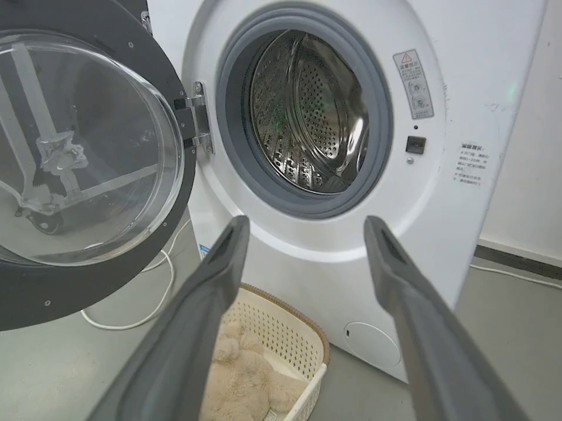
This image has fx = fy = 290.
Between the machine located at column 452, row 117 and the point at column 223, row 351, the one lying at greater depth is the point at column 223, row 351.
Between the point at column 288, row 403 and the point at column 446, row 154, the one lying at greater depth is the point at column 288, row 403.
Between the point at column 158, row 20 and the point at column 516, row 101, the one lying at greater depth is the point at column 158, row 20.
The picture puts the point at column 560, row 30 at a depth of 55 cm.
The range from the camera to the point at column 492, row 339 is 62 cm.
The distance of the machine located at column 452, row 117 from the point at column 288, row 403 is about 51 cm.
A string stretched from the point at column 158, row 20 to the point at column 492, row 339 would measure 96 cm.
